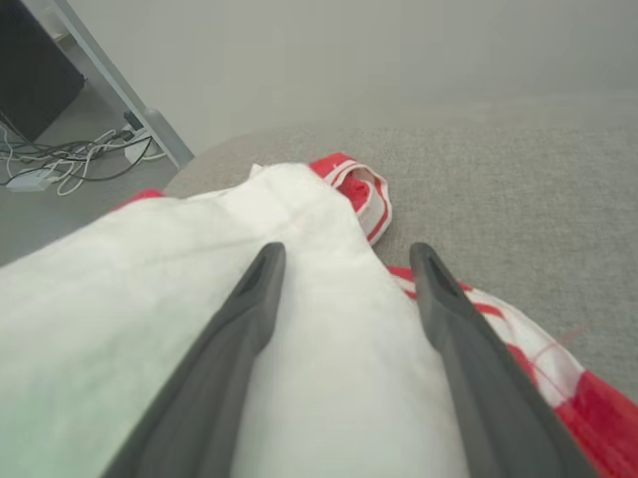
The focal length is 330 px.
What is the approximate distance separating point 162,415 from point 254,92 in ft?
1.956

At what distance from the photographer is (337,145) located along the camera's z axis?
0.238m

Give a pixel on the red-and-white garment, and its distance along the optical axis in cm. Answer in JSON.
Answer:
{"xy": [304, 213], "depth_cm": 13.5}

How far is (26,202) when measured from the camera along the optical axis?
1.198m

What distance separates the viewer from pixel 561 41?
36.7cm

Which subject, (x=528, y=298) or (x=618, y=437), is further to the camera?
(x=528, y=298)

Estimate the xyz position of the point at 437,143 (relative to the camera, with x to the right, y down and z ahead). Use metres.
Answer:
(0.077, -0.062, 0.201)

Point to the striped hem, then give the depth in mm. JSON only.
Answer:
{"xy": [364, 193], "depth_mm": 152}

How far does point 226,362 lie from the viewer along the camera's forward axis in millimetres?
71

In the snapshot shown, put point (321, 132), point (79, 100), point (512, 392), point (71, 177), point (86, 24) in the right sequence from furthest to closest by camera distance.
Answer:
point (79, 100)
point (71, 177)
point (86, 24)
point (321, 132)
point (512, 392)

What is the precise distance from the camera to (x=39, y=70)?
1.383 m

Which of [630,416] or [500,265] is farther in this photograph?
[500,265]

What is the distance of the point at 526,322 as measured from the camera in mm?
99

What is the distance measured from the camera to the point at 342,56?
0.475 meters

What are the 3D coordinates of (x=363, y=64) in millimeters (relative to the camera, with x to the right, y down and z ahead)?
(67, -263, 476)

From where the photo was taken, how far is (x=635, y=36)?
334 millimetres

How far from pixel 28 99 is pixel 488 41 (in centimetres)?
171.2

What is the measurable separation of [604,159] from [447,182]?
0.271 feet

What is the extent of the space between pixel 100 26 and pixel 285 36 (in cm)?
32.4
